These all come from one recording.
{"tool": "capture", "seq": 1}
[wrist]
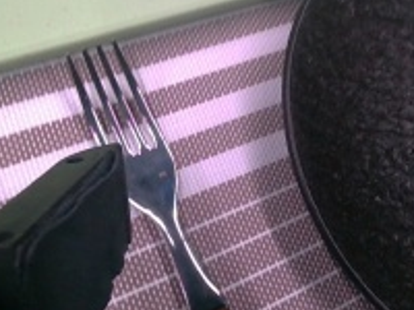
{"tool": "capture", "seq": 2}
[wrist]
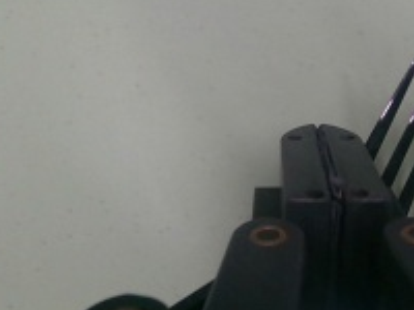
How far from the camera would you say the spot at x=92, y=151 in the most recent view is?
12.3 centimeters
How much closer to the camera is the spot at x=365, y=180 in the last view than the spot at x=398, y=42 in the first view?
11.8 centimeters
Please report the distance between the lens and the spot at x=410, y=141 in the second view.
11.0 centimeters
